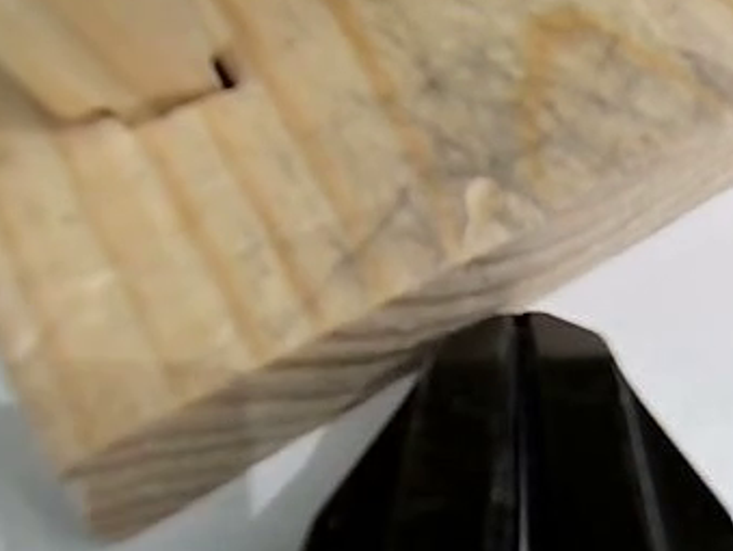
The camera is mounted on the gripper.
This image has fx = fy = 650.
depth reading for pixel column 446, row 139	4 in
est. distance pixel column 414, row 139 to pixel column 18, row 128	2 in
pixel column 18, row 128 camera distance	4 in
3D distance between pixel column 208, row 439 and pixel column 18, row 517	1 in
depth of pixel column 334, row 189	3 in
camera depth of pixel column 208, row 439	3 in
depth at pixel column 414, row 139	4 in
pixel column 18, row 517 camera range	4 in
